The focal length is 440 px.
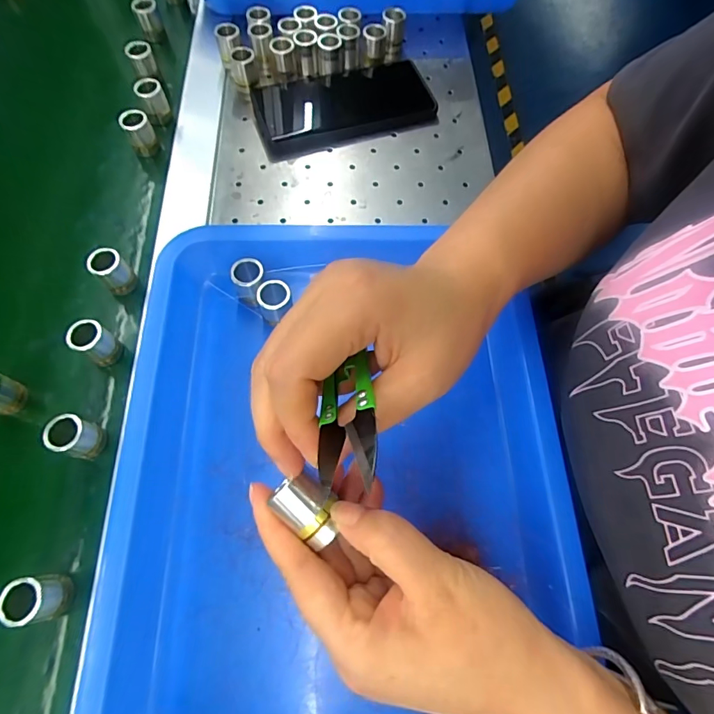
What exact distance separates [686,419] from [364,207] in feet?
0.896

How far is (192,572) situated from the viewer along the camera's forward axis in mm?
254

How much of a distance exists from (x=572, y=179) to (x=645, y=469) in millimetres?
168

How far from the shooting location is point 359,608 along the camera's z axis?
169 millimetres

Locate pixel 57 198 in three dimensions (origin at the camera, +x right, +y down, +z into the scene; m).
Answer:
(-0.254, -0.135, 0.372)

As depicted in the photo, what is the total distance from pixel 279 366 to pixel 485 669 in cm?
12.7

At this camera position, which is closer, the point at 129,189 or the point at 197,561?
the point at 197,561

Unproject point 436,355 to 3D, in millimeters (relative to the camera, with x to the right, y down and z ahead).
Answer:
(31, -1, 171)

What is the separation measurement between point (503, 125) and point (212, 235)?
1.364m

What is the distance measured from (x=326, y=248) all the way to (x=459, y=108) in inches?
8.62

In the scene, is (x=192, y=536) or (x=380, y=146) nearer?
(x=192, y=536)

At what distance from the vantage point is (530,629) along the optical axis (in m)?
0.164

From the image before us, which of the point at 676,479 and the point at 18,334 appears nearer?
the point at 676,479

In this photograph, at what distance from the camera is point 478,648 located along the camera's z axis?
154 millimetres

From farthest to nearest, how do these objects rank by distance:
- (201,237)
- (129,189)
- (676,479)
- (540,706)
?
(129,189) > (201,237) > (676,479) > (540,706)

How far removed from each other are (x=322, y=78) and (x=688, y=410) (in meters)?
0.410

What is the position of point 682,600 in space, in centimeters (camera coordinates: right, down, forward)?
(13.0, 9.7, 17.5)

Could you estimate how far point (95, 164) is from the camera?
387mm

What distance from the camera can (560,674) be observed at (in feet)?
0.518

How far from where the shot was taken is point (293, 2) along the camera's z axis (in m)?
0.437

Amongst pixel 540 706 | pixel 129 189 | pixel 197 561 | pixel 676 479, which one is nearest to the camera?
pixel 540 706

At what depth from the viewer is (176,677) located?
0.235m

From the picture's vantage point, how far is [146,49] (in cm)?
40.2
